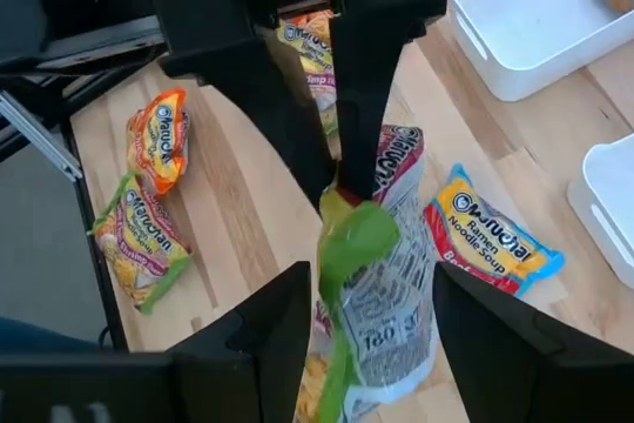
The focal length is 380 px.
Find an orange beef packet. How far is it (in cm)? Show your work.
Pixel: (160, 122)
Endpoints: (157, 96), (157, 194)
Span in pixels = 194 − 96 = 98 px
Physical span ≈ 12.8 cm
Depth = focal length × physical span / span in pixels = 380 × 12.8 / 98 = 49.6 cm
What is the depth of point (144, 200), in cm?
45.6
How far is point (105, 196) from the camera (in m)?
0.54
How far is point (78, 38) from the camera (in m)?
0.10
